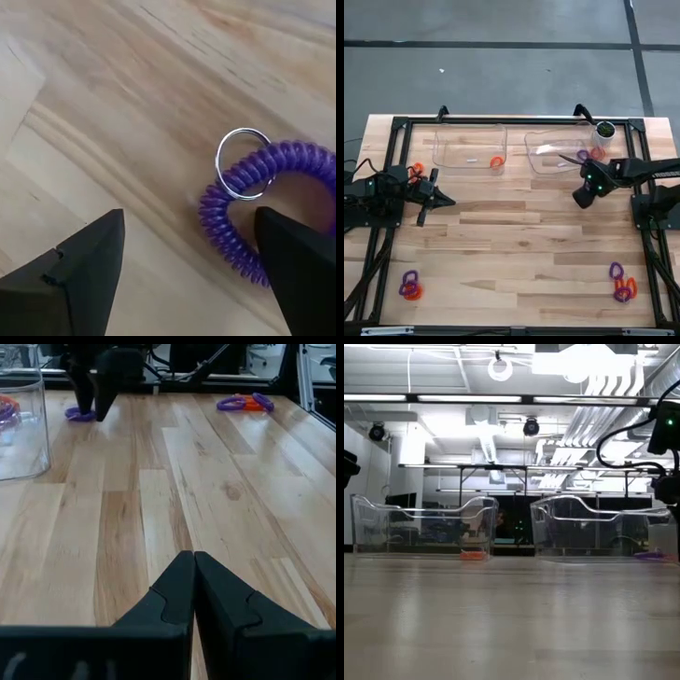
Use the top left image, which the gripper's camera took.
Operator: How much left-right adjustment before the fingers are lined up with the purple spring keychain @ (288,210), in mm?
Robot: About 31mm right, I think.
